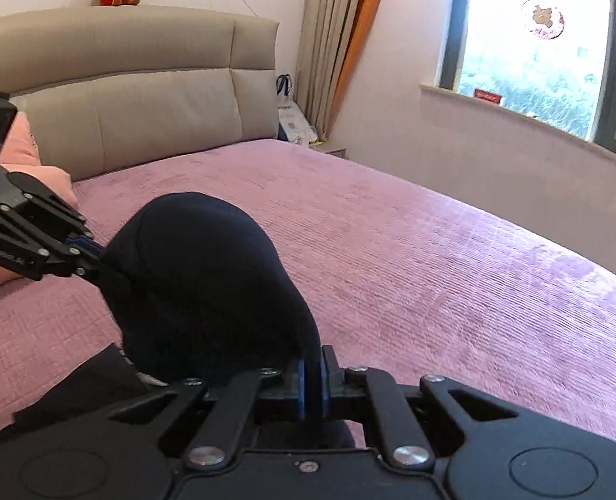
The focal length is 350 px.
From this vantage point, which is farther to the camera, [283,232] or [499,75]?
[499,75]

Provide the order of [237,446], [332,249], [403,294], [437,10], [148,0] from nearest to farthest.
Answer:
[237,446] < [403,294] < [332,249] < [148,0] < [437,10]

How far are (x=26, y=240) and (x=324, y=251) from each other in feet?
1.990

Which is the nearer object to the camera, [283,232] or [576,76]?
[283,232]

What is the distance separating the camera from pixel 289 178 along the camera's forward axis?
3.676ft

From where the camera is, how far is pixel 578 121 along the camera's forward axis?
4.256 feet

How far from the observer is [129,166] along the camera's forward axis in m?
1.095

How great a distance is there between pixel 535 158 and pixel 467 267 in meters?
1.120

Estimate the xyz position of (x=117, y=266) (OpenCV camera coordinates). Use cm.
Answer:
(-11.8, 0.9, 19.3)

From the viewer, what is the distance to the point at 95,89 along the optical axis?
898mm

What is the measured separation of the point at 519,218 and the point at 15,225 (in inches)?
74.01

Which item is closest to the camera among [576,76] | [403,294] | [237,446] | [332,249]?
[237,446]

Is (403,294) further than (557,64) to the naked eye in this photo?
No

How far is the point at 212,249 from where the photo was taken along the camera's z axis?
0.168 metres

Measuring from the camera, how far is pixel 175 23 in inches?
41.00

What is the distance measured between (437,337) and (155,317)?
18.52 inches

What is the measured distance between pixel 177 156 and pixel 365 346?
3.436 feet

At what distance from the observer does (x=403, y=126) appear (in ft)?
5.854

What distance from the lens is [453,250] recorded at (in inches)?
32.04

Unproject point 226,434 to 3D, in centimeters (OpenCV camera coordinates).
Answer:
(-1.6, 3.7, 6.1)

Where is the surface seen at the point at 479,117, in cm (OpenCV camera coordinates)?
(86.7, -68.2, 153.1)

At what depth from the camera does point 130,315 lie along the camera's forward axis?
0.197 m

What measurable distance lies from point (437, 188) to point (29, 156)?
1.787 metres
